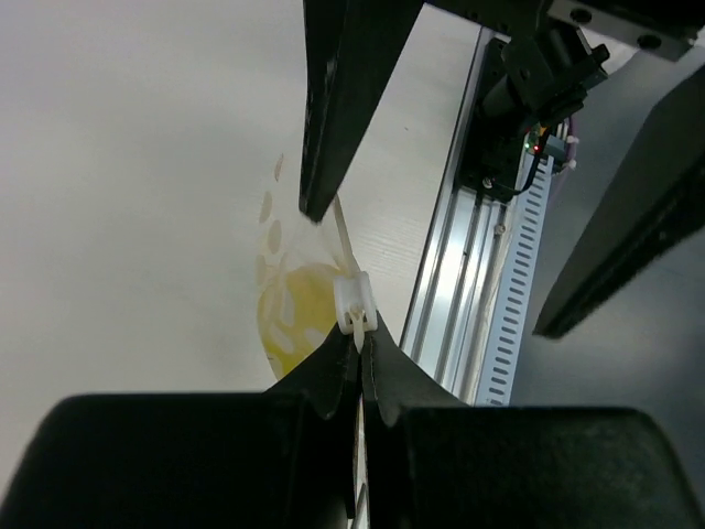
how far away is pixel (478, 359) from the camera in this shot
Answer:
0.449 metres
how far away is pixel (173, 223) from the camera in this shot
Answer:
0.388 metres
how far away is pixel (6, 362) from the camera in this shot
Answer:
0.337 metres
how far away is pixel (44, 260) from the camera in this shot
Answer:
0.355 metres
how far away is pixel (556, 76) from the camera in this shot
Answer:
0.367 metres
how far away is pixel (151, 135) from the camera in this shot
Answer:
0.395 metres
